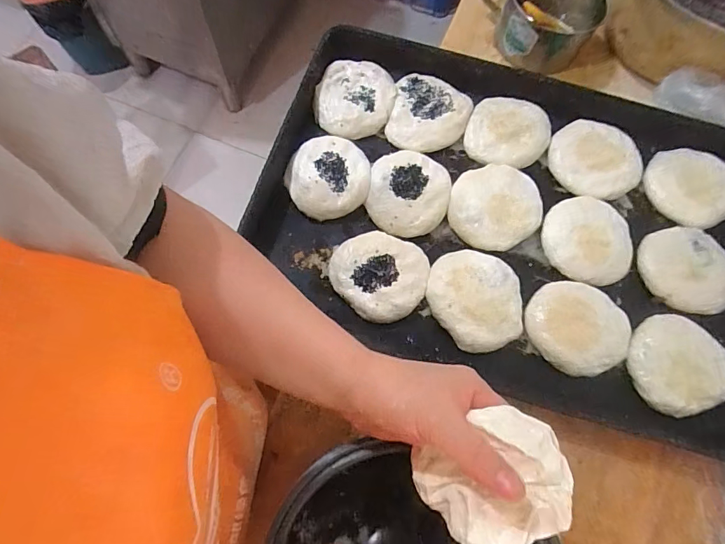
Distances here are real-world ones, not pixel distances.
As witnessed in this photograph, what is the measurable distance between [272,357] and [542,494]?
199mm

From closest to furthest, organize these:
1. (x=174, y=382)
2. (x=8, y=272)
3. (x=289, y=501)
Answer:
(x=8, y=272) → (x=174, y=382) → (x=289, y=501)

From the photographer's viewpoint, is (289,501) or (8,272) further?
(289,501)

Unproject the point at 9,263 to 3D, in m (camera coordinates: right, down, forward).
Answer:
(-0.142, -0.004, 0.171)

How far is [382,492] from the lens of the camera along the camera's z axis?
448 millimetres

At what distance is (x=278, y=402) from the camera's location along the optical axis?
483mm

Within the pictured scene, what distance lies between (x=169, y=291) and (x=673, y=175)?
2.066 ft

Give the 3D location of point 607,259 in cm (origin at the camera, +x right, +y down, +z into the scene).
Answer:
(29.8, -1.7, 52.9)

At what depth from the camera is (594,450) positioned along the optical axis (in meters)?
0.480

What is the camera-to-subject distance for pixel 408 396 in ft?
0.944

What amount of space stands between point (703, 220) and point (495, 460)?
1.615ft

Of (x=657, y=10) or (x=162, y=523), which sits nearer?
(x=162, y=523)

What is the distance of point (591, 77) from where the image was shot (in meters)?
0.688

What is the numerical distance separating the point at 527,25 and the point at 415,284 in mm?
433

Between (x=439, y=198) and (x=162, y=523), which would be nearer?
(x=162, y=523)

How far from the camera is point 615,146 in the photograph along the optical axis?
0.584m

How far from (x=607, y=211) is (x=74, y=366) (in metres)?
0.583

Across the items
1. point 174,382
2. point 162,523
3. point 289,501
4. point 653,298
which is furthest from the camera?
point 653,298

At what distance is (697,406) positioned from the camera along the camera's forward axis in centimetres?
47.3

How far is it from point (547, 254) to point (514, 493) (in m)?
0.348

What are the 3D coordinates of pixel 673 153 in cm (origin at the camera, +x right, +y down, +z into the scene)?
(42.7, -16.4, 59.0)

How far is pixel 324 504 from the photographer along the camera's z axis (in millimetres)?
428

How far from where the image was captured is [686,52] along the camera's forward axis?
0.579m
